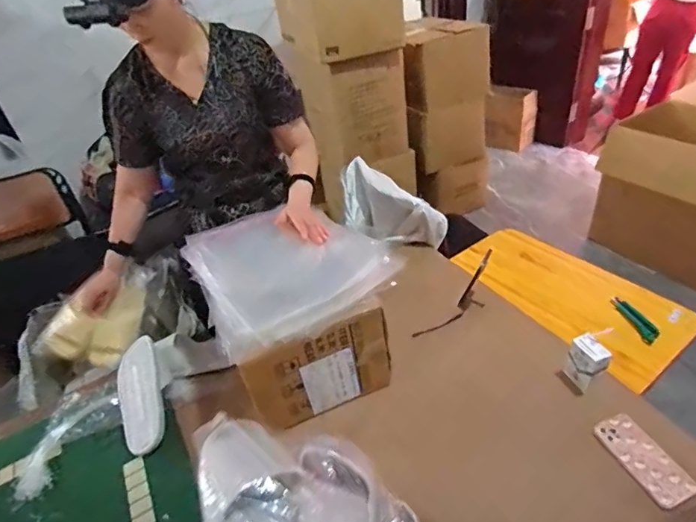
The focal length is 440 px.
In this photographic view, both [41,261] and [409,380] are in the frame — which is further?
[41,261]

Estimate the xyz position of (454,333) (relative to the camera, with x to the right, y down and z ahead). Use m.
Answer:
(0.274, 0.186, 1.119)

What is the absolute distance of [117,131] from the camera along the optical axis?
1.05 meters

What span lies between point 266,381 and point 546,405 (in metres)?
0.62

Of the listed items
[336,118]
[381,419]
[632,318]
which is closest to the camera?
[632,318]

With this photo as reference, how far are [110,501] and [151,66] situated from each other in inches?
34.24

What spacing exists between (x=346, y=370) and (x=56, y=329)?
78.4cm

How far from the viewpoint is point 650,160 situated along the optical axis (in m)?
1.69

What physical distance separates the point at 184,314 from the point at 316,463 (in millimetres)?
856

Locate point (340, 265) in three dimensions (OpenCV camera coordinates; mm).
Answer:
(-14, 8, 854)

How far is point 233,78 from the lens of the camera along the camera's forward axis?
1.01 m

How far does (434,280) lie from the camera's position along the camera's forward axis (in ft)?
3.85

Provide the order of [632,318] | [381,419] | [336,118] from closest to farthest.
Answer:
[632,318], [381,419], [336,118]

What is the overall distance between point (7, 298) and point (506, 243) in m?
2.09

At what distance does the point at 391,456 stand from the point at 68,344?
863 mm

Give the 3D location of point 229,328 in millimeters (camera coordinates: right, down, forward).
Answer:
(-204, 116, 769)

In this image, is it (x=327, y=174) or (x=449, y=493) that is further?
(x=327, y=174)

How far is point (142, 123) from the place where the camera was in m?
1.04

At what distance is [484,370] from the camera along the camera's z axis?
1069 mm

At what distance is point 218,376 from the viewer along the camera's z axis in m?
1.01

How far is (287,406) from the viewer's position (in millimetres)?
851

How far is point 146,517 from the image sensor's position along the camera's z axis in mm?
796
